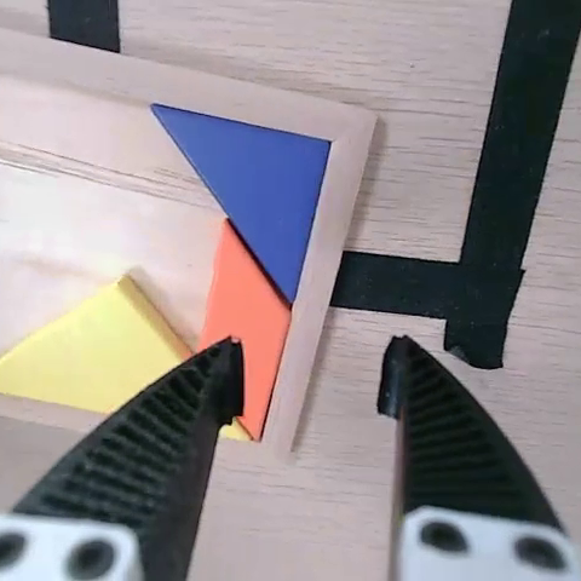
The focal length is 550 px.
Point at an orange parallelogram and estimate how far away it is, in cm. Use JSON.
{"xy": [247, 322], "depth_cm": 17.0}
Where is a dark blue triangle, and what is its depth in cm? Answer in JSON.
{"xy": [254, 182], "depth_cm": 15.4}
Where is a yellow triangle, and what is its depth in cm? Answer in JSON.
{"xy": [92, 350], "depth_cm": 17.5}
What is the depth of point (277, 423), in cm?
19.1
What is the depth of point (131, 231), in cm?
16.6
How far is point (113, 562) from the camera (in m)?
0.07
